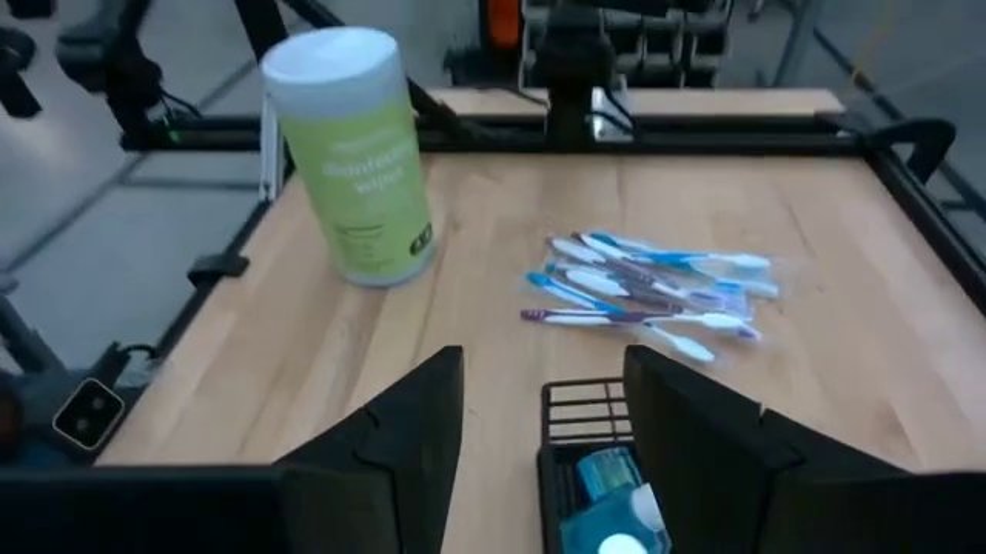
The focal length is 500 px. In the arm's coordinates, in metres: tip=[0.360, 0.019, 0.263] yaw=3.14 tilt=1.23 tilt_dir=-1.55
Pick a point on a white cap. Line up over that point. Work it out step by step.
White cap: at (641, 510)
Going straight down, the gripper lands: below the picture
Error right in the picture ≈ 0.067 m
Error up in the picture ≈ 0.076 m
Picture right, in the arm's axes = (cos(yaw), sin(yaw)) = (cos(3.14), sin(3.14)) = (-1.000, 0.002)
Picture up, in the arm's axes = (-sin(yaw), cos(yaw)) = (-0.002, -1.000)
Move = error right × picture right + error up × picture up = 0.067 × (-1.000, 0.002) + 0.076 × (-0.002, -1.000) = (-0.067, -0.076) m
New position = tip + move = (0.360, 0.019) + (-0.067, -0.076) = (0.293, -0.057) m
Distance to move = √((-0.067)² + (-0.076)²) = 0.101 m
Already lined up (within 0.02 m)? 0.101 ≥ 0.02, so no
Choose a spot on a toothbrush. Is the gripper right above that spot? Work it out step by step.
Toothbrush: at (686, 347)
Going straight down, the gripper lands: below the picture
Error right in the picture ≈ 0.137 m
Error up in the picture ≈ 0.219 m
Picture right, in the arm's axes = (cos(yaw), sin(yaw)) = (cos(3.14), sin(3.14)) = (-1.000, 0.002)
Picture up, in the arm's axes = (-sin(yaw), cos(yaw)) = (-0.002, -1.000)
Move = error right × picture right + error up × picture up = 0.137 × (-1.000, 0.002) + 0.219 × (-0.002, -1.000) = (-0.137, -0.219) m
New position = tip + move = (0.360, 0.019) + (-0.137, -0.219) = (0.223, -0.200) m
Distance to move = √((-0.137)² + (-0.219)²) = 0.258 m
Lined up (within 0.02 m)? 0.258 ≥ 0.02, so no
